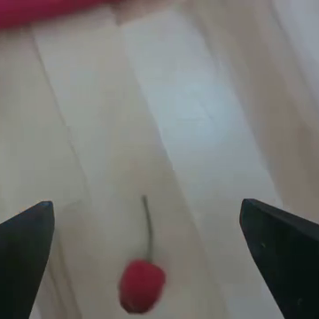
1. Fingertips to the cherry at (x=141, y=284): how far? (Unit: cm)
approx. 3.7 centimetres
